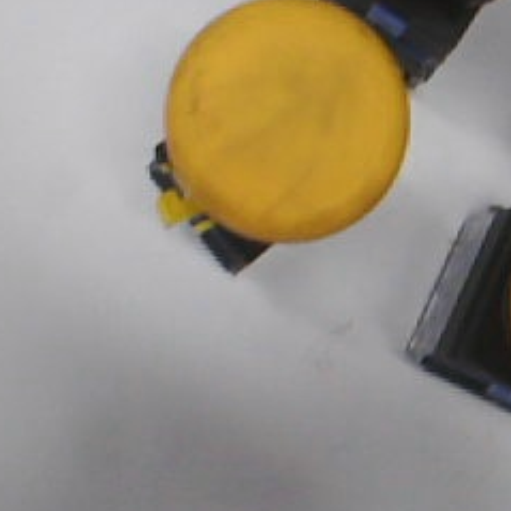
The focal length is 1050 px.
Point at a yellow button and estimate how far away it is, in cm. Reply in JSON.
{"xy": [289, 103], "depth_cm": 16.1}
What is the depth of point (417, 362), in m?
0.22
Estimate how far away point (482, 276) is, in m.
0.20
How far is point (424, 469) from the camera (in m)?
0.23
